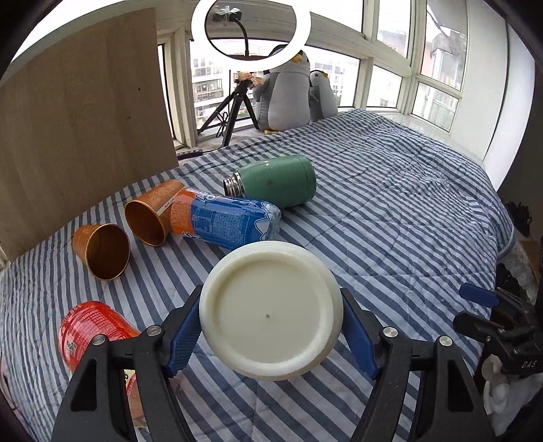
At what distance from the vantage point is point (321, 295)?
3.78 inches

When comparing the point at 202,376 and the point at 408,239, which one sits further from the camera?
the point at 408,239

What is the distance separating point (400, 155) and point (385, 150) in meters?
0.05

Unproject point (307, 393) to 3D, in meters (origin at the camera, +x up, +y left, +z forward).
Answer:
(-0.147, -0.032, 0.147)

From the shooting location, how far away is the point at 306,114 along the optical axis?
58.7 centimetres

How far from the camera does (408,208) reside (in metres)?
0.34

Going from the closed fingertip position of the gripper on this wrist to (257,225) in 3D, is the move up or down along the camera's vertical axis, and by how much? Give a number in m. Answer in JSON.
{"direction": "up", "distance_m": 0.042}

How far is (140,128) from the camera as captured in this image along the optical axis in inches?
13.19

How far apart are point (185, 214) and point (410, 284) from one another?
11.71 inches

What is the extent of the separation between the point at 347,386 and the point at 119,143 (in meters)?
0.54

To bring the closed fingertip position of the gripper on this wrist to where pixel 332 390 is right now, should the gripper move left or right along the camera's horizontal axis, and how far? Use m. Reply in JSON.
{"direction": "right", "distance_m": 0.055}

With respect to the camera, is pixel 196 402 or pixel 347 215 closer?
pixel 196 402

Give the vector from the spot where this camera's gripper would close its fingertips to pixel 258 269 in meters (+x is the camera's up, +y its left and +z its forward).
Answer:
(0.016, 0.007, -0.028)

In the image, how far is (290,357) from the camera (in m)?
0.09

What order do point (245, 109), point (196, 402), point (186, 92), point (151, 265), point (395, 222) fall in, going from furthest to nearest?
point (245, 109) → point (186, 92) → point (395, 222) → point (151, 265) → point (196, 402)

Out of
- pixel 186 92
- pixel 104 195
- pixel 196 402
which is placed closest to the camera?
pixel 196 402

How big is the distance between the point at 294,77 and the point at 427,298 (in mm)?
620

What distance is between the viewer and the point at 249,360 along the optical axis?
0.09 m

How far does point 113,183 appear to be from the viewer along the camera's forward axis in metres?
0.35

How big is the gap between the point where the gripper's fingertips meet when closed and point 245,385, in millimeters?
111

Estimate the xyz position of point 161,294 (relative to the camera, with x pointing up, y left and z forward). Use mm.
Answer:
(-73, 131, 212)

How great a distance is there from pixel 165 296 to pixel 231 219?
12.0 cm

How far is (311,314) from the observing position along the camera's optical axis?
94mm

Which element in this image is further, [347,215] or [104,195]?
[104,195]

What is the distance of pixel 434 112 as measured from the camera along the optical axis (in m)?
1.11

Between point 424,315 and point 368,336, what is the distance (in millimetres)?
197

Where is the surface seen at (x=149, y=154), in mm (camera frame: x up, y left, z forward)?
(172, 272, 381)
